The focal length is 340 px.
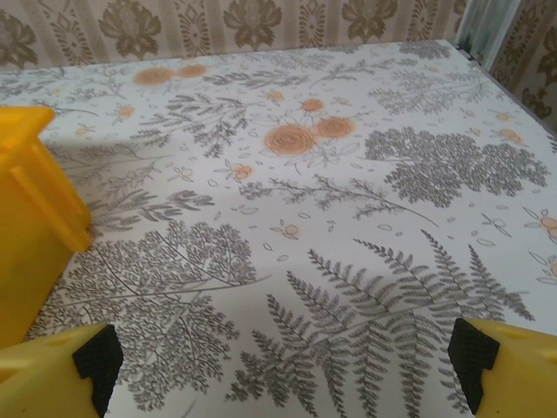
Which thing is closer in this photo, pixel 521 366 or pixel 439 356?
pixel 521 366

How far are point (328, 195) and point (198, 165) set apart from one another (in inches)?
3.95

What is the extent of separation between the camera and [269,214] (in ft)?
0.73

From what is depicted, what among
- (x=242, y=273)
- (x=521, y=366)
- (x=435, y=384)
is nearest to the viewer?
(x=521, y=366)

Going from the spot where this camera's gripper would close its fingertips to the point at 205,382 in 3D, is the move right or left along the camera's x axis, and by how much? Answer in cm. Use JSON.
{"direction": "left", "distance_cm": 3.6}

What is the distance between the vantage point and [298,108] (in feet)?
1.01

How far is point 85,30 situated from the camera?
38.3 cm

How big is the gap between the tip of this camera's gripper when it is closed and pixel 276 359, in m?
0.08

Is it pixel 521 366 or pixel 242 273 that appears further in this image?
pixel 242 273

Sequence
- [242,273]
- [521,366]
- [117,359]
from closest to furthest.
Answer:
[521,366]
[117,359]
[242,273]

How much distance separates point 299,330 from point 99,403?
0.339ft

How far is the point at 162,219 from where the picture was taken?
22.2 centimetres

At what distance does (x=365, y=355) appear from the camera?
0.531 feet

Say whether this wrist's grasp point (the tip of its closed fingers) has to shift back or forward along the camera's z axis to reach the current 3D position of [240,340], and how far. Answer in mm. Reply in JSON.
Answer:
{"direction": "forward", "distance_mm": 75}

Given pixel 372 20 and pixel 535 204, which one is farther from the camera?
pixel 372 20

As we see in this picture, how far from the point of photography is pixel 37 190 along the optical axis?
0.16 meters

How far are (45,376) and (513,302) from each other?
204mm

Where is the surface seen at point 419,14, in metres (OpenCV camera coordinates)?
(0.171, -0.241, 0.416)

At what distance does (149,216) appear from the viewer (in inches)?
8.82

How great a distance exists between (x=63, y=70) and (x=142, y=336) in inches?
13.25

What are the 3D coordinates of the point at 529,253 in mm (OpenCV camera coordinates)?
(147, 27, 199)

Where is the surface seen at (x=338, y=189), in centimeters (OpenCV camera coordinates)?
(4.0, -1.4, 23.8)

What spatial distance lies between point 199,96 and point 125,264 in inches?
7.46

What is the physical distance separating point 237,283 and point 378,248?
0.281 ft

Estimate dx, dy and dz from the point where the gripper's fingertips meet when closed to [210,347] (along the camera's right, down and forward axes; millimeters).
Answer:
(-36, 32, 73)

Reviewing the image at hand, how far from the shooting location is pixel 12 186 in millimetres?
150

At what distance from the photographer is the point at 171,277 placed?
0.19m
